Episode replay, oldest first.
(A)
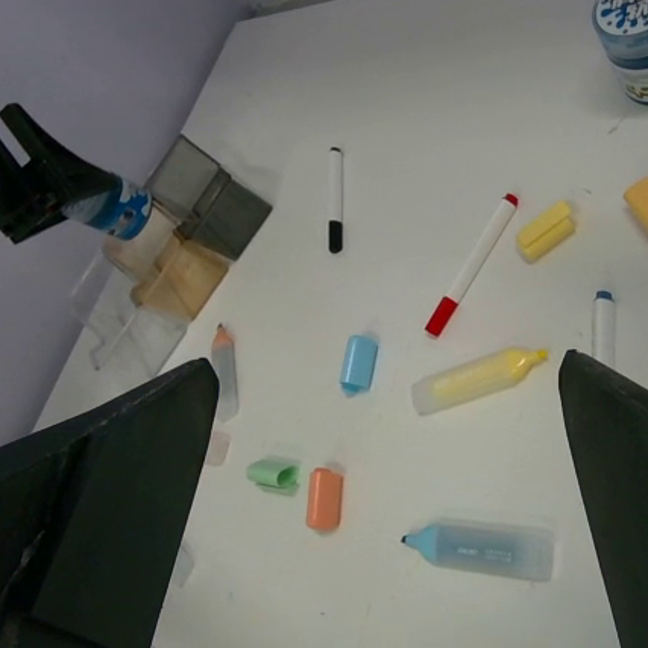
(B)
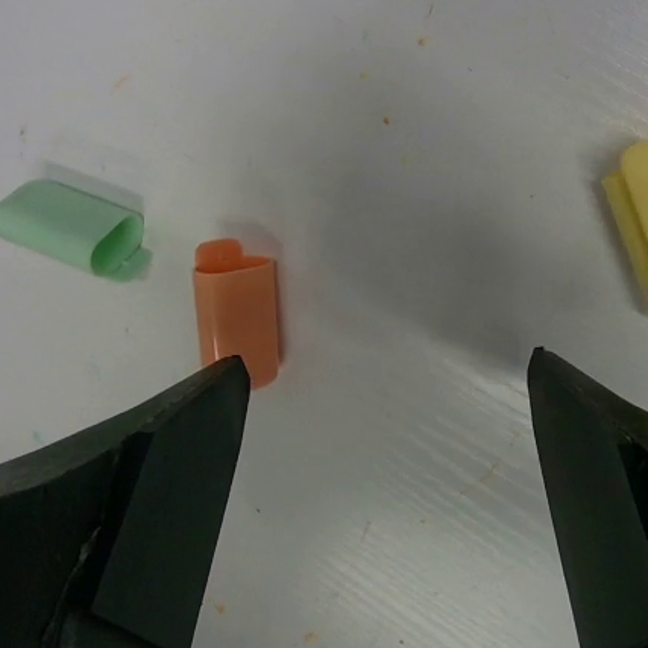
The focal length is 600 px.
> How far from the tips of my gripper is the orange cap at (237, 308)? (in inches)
From the fingertips, the distance to the orange cap at (237, 308) comes to 2.0 in.
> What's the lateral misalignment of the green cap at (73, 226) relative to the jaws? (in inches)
Taken left-right from the claw, the green cap at (73, 226) is located 3.7 in left.
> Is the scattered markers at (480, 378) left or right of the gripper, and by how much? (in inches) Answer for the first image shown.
Centering the tool tip on the scattered markers at (480, 378) calls for a sideways translation of 2.2 in right.
